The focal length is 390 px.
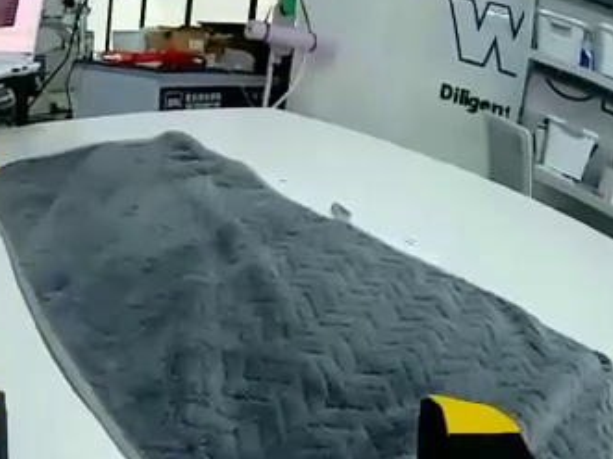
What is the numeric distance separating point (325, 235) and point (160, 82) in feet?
6.774

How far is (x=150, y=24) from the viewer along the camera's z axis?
4256mm

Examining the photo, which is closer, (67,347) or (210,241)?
(67,347)

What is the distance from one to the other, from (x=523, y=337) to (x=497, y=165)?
1.312 m

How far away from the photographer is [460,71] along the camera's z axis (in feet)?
7.588

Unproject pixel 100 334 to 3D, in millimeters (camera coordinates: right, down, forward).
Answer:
(-123, 66, 209)

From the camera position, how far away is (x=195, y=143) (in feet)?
1.957

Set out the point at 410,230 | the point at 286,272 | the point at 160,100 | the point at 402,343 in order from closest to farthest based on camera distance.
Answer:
1. the point at 402,343
2. the point at 286,272
3. the point at 410,230
4. the point at 160,100

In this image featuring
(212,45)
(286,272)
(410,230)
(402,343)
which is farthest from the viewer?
(212,45)

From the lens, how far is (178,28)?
88.82 inches

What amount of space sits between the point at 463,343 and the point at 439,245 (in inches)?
7.76

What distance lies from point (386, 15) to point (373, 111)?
0.703 meters

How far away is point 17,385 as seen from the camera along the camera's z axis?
160 millimetres

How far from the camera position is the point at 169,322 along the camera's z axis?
0.770 ft

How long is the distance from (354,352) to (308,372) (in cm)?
4.0

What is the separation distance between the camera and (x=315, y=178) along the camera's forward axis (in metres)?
0.600

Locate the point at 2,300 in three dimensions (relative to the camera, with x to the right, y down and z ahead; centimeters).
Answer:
(-21.1, 5.5, 21.2)

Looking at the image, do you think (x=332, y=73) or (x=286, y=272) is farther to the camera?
(x=332, y=73)

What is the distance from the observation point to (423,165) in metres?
0.858

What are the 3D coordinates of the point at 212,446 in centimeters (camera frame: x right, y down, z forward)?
(-4.0, 10.5, 16.2)

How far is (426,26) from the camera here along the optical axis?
231.6cm

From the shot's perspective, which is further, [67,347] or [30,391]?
[67,347]

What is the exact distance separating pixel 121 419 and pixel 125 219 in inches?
8.82
